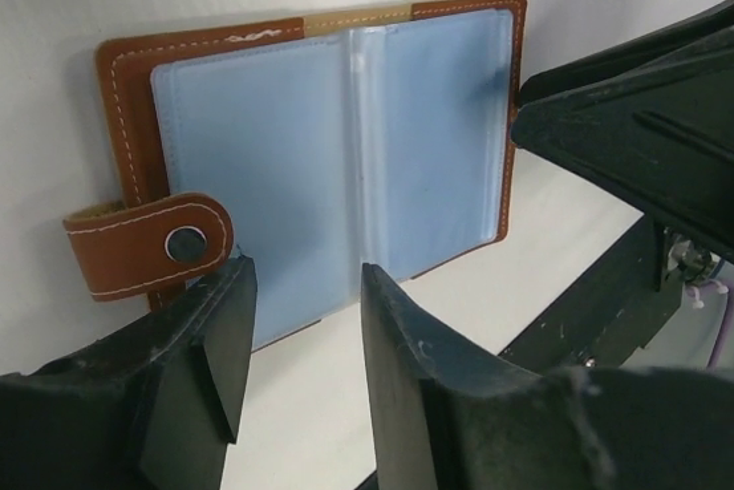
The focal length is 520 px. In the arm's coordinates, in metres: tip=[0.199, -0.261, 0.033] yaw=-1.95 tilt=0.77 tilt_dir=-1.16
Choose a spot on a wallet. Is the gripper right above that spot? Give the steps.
Wallet: pixel (325, 144)
Where the gripper would land: (276, 247)
Gap right in the picture: about 0.019 m
Gap up in the picture: about 0.030 m
Picture right, in the arm's axes = (cos(yaw), sin(yaw)) = (cos(-1.95), sin(-1.95)) = (-0.370, -0.929)
Picture up, in the arm's axes = (-sin(yaw), cos(yaw)) = (0.929, -0.370)
Move = gap right * picture right + gap up * picture up = 0.019 * (-0.370, -0.929) + 0.030 * (0.929, -0.370) = (0.021, -0.029) m
New position = tip + move = (0.199, -0.261) + (0.021, -0.029) = (0.220, -0.290) m
Distance to move = sqrt(0.021^2 + (-0.029)^2) = 0.036 m
Lined up (within 0.02 m)? 0.036 >= 0.02, so no
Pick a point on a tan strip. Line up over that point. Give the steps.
Tan strip: pixel (320, 24)
Where the gripper would land: (276, 247)
Gap right in the picture: about 0.020 m
Gap up in the picture: about 0.065 m
Picture right, in the arm's axes = (cos(yaw), sin(yaw)) = (cos(-1.95), sin(-1.95)) = (-0.370, -0.929)
Picture up, in the arm's axes = (-sin(yaw), cos(yaw)) = (0.929, -0.370)
Move = gap right * picture right + gap up * picture up = 0.020 * (-0.370, -0.929) + 0.065 * (0.929, -0.370) = (0.053, -0.043) m
New position = tip + move = (0.199, -0.261) + (0.053, -0.043) = (0.252, -0.304) m
Distance to move = sqrt(0.053^2 + (-0.043)^2) = 0.068 m
Lined up already (within 0.02 m)? 0.068 >= 0.02, so no
